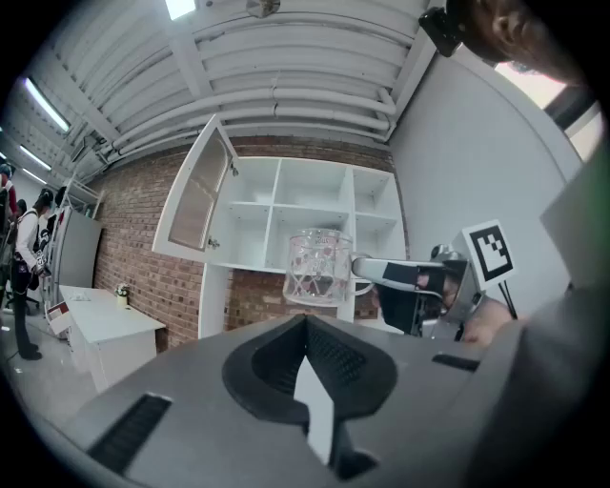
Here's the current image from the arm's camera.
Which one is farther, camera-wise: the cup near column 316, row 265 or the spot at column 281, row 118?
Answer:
In this photo, of the cup near column 316, row 265 and the spot at column 281, row 118, the more distant one is the spot at column 281, row 118.
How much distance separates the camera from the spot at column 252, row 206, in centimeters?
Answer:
Measured from the camera, the spot at column 252, row 206 is 71.1 cm away.
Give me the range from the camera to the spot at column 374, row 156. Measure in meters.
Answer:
The spot at column 374, row 156 sits 1.234 m from the camera.
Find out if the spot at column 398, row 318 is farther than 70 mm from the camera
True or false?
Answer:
true
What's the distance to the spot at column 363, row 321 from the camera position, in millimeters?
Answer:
Measured from the camera, the spot at column 363, row 321 is 846 mm away.
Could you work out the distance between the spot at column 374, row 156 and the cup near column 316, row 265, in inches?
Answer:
A straight line from the spot at column 374, row 156 to the cup near column 316, row 265 would be 61.5 in long.
